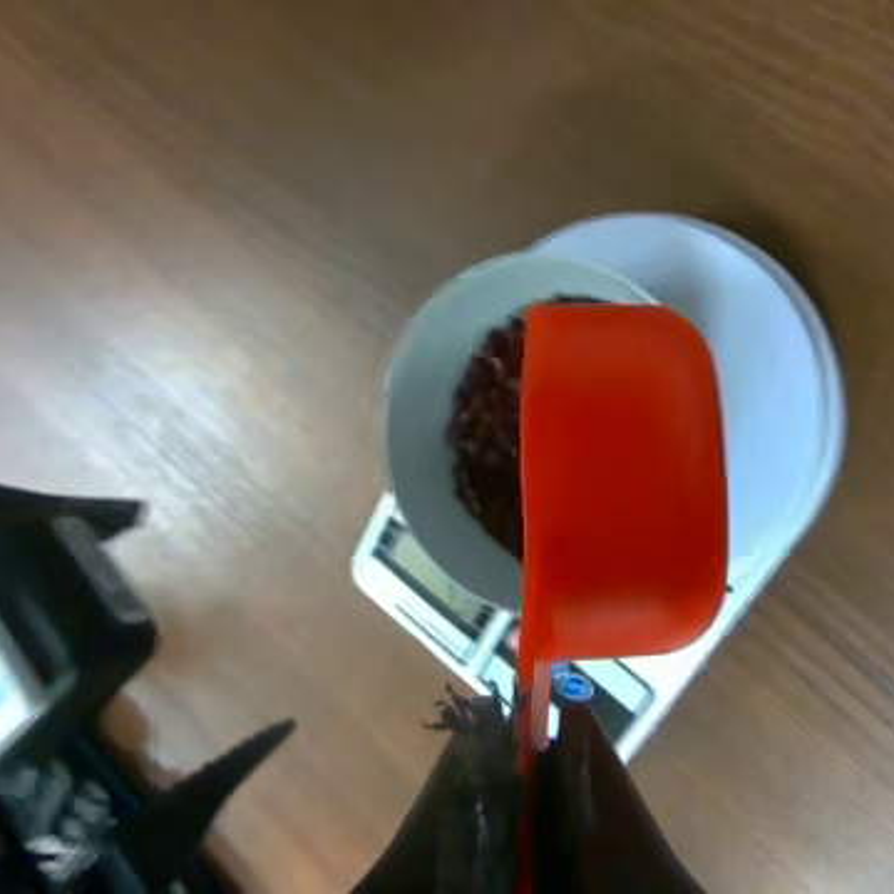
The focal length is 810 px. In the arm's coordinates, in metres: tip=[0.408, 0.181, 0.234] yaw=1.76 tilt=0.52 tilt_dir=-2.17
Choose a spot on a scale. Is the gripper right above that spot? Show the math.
Scale: at (691, 261)
Where the gripper would land: (763, 509)
Gap right in the picture ≈ -0.027 m
Gap up in the picture ≈ 0.088 m
Picture right, in the arm's axes = (cos(yaw), sin(yaw)) = (cos(1.76), sin(1.76)) = (-0.188, 0.982)
Picture up, in the arm's axes = (-sin(yaw), cos(yaw)) = (-0.982, -0.188)
Move = gap right · picture right + gap up · picture up = -0.027 · (-0.188, 0.982) + 0.088 · (-0.982, -0.188) = (-0.081, -0.043) m
Target = tip + move = (0.408, 0.181) + (-0.081, -0.043) = (0.327, 0.138) m
Length of the move = √((-0.081)² + (-0.043)²) = 0.092 m
Lined up (within 0.02 m)? 0.092 ≥ 0.02, so no
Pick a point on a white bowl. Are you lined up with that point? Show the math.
White bowl: at (515, 281)
Where the gripper would land: (763, 509)
Gap right in the picture ≈ -0.082 m
Gap up in the picture ≈ 0.079 m
Picture right, in the arm's axes = (cos(yaw), sin(yaw)) = (cos(1.76), sin(1.76)) = (-0.188, 0.982)
Picture up, in the arm's axes = (-sin(yaw), cos(yaw)) = (-0.982, -0.188)
Move = gap right · picture right + gap up · picture up = -0.082 · (-0.188, 0.982) + 0.079 · (-0.982, -0.188) = (-0.062, -0.095) m
Target = tip + move = (0.408, 0.181) + (-0.062, -0.095) = (0.346, 0.086) m
Length of the move = √((-0.062)² + (-0.095)²) = 0.113 m
Lined up (within 0.02 m)? 0.113 ≥ 0.02, so no
